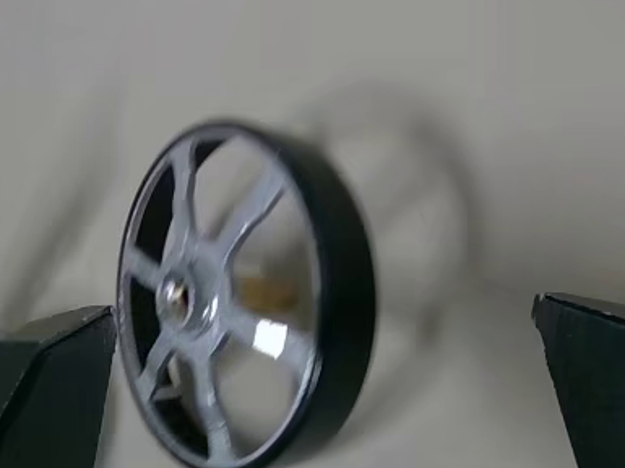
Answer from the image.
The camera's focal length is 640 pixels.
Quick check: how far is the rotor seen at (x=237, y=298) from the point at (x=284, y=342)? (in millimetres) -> 18
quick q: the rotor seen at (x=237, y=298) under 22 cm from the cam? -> Yep
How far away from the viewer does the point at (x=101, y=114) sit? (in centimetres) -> 23.5
